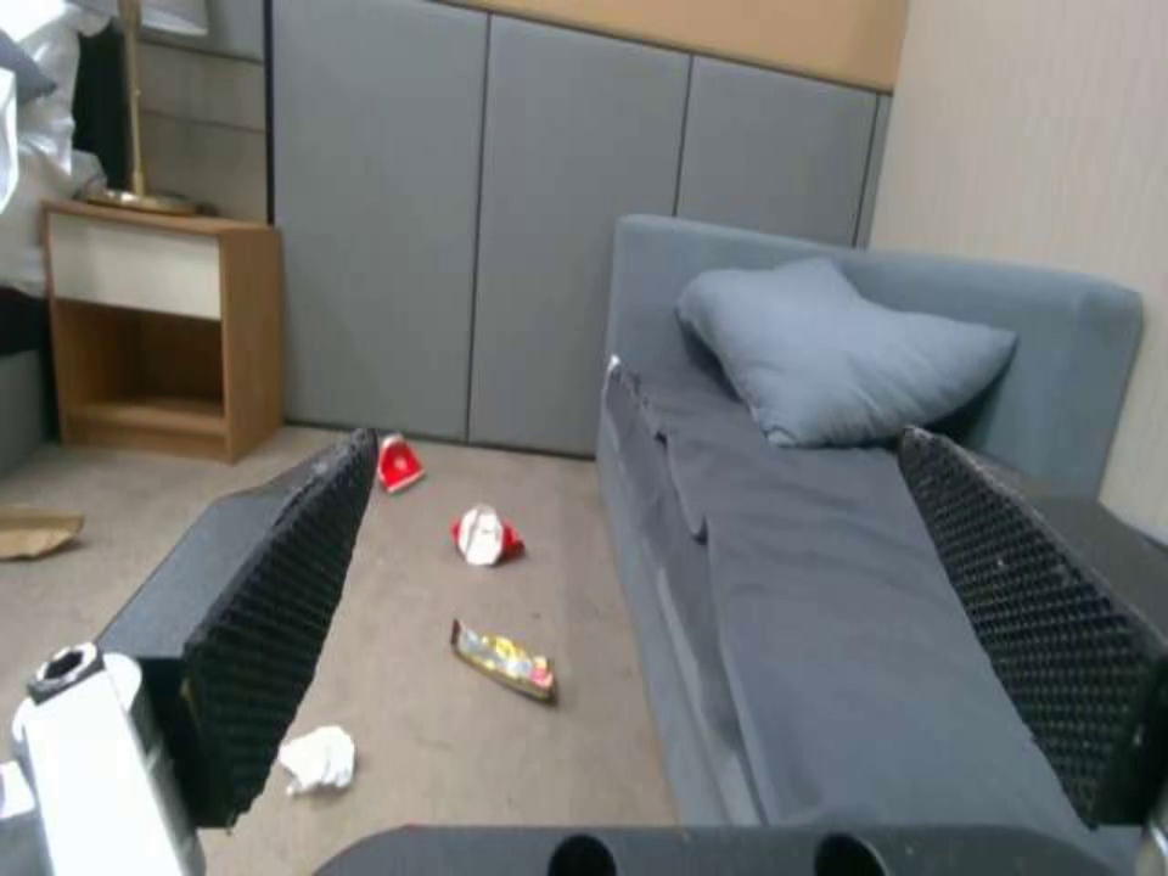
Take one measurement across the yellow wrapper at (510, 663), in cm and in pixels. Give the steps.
Actual size: about 17.8 cm
Edges: (451, 634), (555, 686)
Size in pixels = sqrt((555 - 451)^2 + (686 - 634)^2) = 116 px
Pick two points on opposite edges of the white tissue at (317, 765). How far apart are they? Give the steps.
Actual size: about 6.3 cm
Edges: (313, 731), (321, 786)
Size in pixels = sqrt((321 - 313)^2 + (786 - 731)^2) = 56 px
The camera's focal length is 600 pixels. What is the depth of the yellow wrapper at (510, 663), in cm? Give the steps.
Distance from the camera = focal length * actual size / size in pixels = 600 * 17.8 / 116 = 92.1 cm
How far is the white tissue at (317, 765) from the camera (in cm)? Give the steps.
Distance from the camera = focal length * actual size / size in pixels = 600 * 6.3 / 56 = 67.5 cm
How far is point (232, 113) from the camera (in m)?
1.606
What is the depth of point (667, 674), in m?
0.831
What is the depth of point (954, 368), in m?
1.048
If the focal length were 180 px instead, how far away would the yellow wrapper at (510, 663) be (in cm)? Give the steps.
Distance from the camera = focal length * actual size / size in pixels = 180 * 17.8 / 116 = 27.6 cm
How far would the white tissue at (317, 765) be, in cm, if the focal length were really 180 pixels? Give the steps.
Distance from the camera = focal length * actual size / size in pixels = 180 * 6.3 / 56 = 20.2 cm
